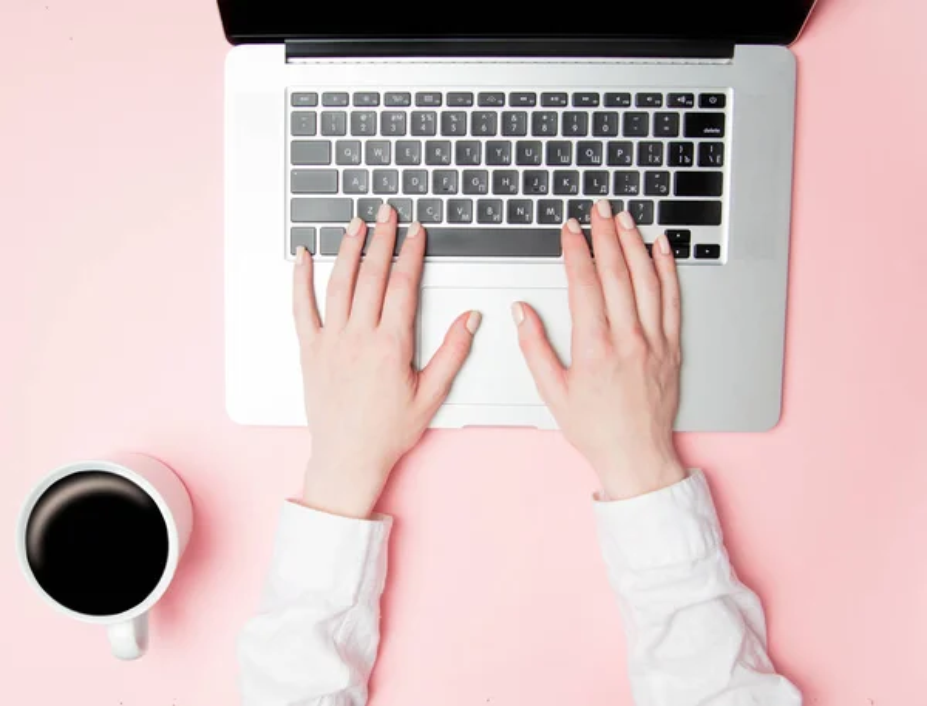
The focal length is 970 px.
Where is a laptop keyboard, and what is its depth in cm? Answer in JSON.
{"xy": [507, 166], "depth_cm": 59.4}
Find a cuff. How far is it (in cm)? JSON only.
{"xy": [328, 555], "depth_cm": 60.3}
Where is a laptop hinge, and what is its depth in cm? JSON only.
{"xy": [505, 47], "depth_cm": 59.7}
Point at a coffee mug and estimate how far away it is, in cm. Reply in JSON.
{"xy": [105, 543], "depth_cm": 60.3}
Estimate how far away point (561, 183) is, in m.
0.597
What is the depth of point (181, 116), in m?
0.635
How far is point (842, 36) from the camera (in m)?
0.626
